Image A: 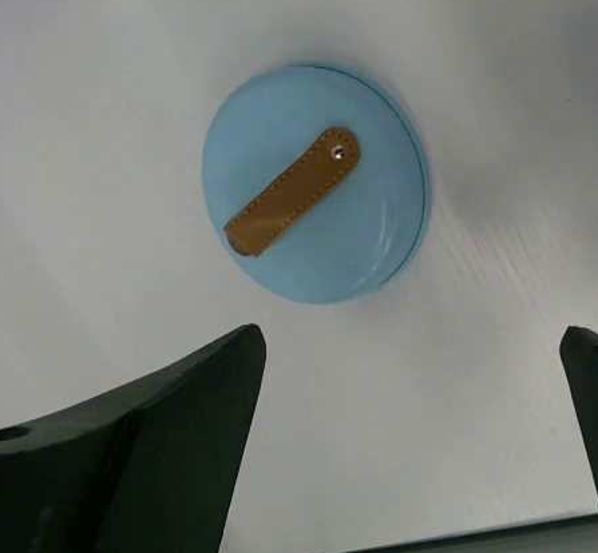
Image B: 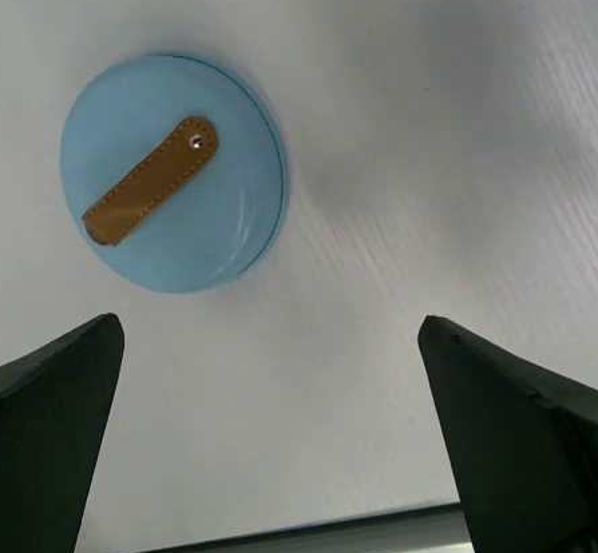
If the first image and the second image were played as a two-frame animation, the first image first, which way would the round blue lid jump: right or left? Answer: left
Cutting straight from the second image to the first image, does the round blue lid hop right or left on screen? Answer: right
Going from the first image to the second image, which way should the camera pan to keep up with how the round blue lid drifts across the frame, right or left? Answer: left
